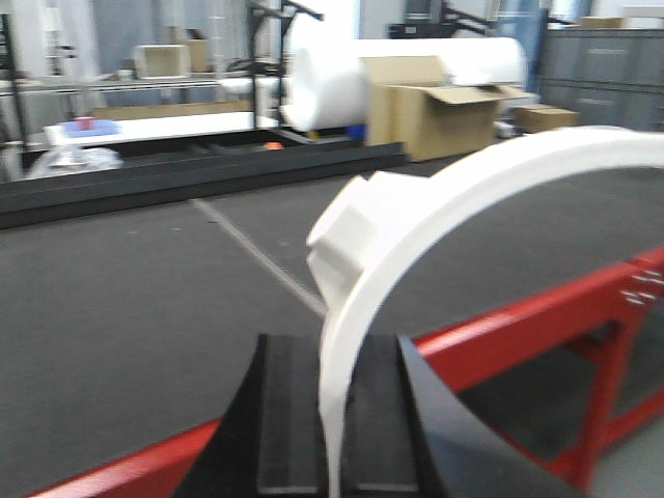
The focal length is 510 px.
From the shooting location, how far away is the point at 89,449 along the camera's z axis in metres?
0.571

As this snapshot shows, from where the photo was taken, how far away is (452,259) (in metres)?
1.023

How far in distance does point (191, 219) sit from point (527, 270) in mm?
768

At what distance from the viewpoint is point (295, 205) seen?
1330 millimetres

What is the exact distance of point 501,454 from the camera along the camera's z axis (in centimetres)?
7.8

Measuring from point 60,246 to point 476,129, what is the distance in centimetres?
137.2

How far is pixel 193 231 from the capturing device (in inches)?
46.12

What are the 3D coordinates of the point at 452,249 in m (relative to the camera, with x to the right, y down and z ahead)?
(0.257, 0.034, 1.065)

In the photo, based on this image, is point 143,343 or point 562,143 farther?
point 143,343

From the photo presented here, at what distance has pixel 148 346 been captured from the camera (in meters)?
0.752

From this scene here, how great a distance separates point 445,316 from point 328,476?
76.9cm

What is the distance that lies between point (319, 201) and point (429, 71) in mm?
891

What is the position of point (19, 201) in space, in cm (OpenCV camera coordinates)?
(-72.7, -7.4, 120.8)

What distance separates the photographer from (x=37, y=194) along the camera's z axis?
1212 millimetres

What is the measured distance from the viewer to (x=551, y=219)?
47.88 inches

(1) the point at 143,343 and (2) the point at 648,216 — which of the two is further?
(2) the point at 648,216

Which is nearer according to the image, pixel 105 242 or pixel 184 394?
pixel 184 394
